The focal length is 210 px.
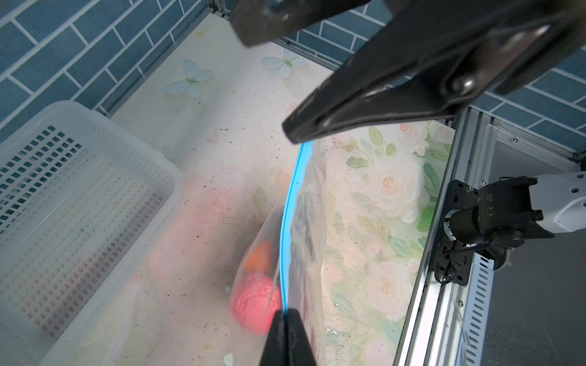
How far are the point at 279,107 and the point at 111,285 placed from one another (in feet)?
1.43

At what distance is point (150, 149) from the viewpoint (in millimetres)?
321

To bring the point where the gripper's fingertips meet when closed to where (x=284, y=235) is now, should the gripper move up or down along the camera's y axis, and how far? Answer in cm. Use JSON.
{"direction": "up", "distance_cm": 3.6}

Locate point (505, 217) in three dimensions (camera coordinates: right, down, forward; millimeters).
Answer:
(320, 23, 296)

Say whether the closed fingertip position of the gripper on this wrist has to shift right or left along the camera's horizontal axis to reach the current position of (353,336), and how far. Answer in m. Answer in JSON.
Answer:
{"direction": "right", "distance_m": 0.121}

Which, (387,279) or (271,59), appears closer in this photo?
(387,279)

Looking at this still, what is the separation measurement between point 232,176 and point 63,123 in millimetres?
282

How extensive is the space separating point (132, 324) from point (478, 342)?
0.60 metres

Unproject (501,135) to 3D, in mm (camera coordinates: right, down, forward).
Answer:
(539, -150, 510)

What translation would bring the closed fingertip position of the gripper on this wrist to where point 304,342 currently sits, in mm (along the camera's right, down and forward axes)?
(8, -4, -22)

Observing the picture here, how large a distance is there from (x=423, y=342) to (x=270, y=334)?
0.42m

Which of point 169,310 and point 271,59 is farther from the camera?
point 271,59

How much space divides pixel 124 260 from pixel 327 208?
0.34m

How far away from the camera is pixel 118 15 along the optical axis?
411 mm

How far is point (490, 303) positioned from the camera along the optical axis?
38.9cm

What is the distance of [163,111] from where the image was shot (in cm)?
46.3

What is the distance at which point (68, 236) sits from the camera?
1.203 feet

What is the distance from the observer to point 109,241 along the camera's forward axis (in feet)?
1.22

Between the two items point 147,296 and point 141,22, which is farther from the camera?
point 141,22

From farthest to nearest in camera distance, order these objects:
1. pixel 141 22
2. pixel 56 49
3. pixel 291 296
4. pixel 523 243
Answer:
pixel 141 22
pixel 56 49
pixel 523 243
pixel 291 296

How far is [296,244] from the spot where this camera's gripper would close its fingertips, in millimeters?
38

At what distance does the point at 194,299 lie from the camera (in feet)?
1.17

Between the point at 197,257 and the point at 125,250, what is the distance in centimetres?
12.6

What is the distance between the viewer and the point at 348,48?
54.7 cm

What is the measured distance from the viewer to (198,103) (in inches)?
18.73

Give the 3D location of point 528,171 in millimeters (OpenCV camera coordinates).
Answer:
(581, -65, 488)

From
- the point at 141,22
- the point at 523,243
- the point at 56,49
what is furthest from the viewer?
the point at 141,22
